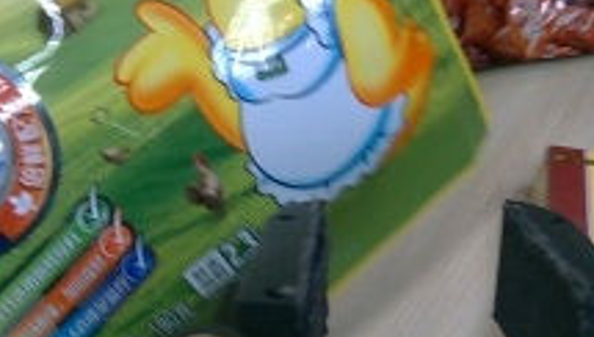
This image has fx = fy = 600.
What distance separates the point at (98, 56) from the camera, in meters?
0.135 meters
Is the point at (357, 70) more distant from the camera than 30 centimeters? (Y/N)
N
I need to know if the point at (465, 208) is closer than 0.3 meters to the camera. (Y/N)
Y
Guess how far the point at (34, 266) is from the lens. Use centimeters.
13.6 centimeters
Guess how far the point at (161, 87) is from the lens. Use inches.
5.4 inches
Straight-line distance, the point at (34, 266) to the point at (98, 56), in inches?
1.9 inches
